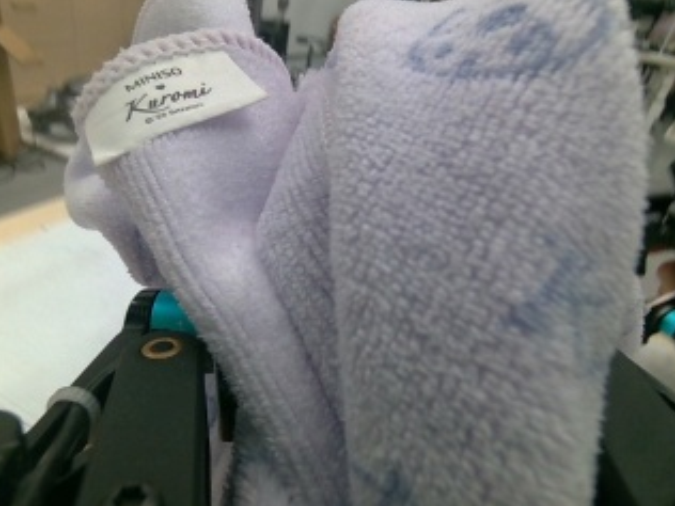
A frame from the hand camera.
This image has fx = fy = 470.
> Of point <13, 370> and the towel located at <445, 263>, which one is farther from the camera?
point <13, 370>
